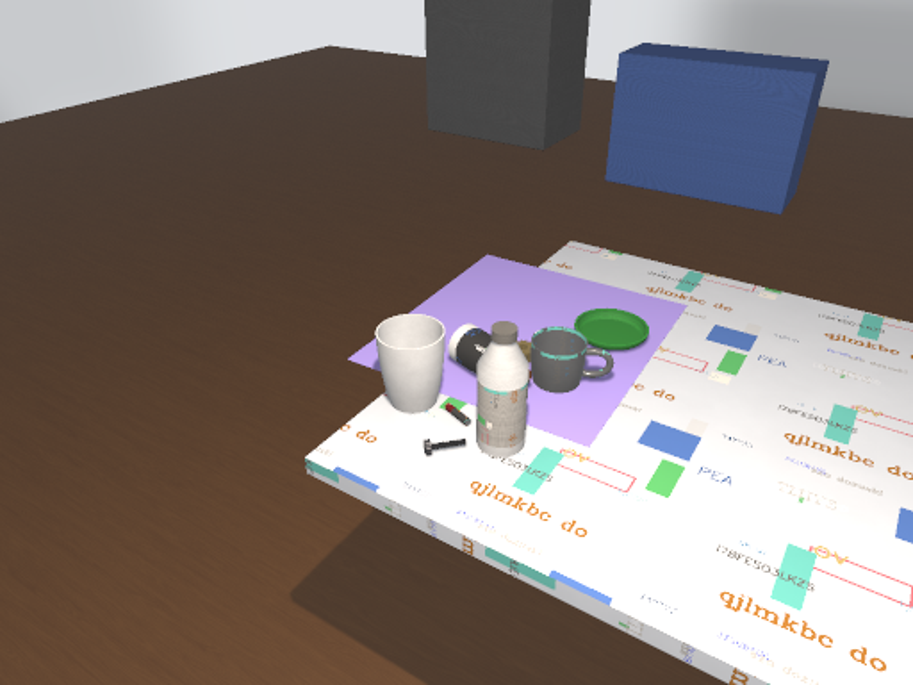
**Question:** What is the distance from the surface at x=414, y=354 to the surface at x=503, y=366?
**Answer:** 0.126 m

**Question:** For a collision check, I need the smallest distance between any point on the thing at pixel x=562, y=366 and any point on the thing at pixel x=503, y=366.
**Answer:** 0.089 m

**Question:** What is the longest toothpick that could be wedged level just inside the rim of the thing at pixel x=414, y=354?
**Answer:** 0.083 m

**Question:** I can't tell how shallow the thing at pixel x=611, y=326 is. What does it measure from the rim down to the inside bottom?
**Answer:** 0.013 m

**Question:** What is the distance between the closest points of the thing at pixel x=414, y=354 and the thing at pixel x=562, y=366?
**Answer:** 0.121 m

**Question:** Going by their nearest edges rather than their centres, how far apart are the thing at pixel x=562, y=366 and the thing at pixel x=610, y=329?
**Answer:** 0.057 m

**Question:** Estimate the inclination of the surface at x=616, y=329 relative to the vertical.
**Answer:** 89°

